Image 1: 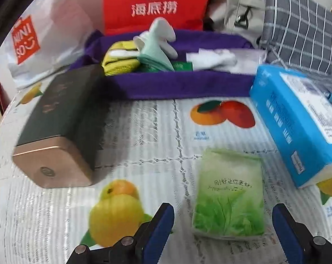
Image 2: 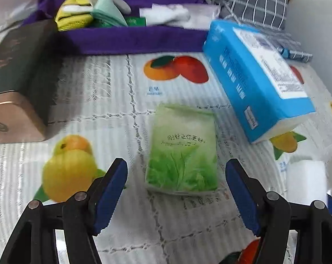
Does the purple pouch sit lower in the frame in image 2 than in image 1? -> no
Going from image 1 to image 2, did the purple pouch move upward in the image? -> yes
